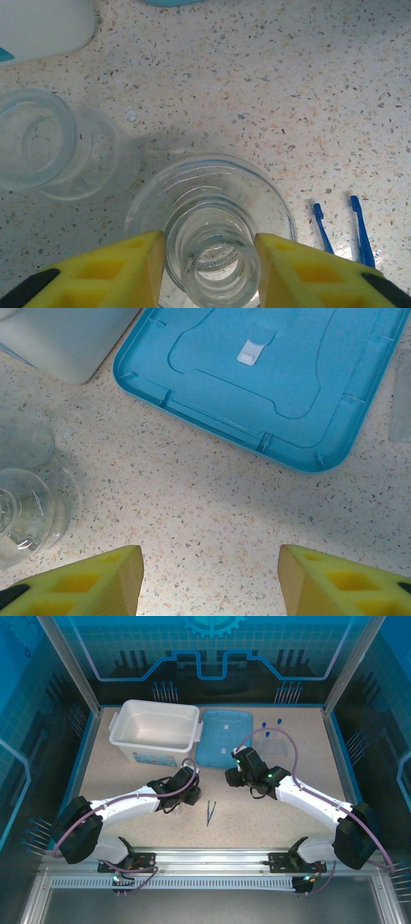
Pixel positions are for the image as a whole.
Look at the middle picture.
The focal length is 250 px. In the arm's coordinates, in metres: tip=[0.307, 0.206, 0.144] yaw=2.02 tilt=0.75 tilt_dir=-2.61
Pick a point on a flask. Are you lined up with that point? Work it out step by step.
Flask: at (25, 512)
Where the gripper would land if lowered vertically: (220, 547)
Error right in the image ~ -0.152 m
Error up in the image ~ 0.026 m
Image right, in the arm's axes = (cos(yaw), sin(yaw)) = (cos(2.02), sin(2.02)) = (-0.434, 0.901)
Image up, in the arm's axes = (-sin(yaw), cos(yaw)) = (-0.901, -0.434)
Move = error right * image right + error up * image up = -0.152 * (-0.434, 0.901) + 0.026 * (-0.901, -0.434) = (0.043, -0.148) m
Goal = tip + move = (0.307, 0.206) + (0.043, -0.148) = (0.350, 0.058) m
Length of the move = sqrt(0.043**2 + (-0.148)**2) = 0.154 m
Lined up (within 0.02 m)? 0.154 >= 0.02, so no
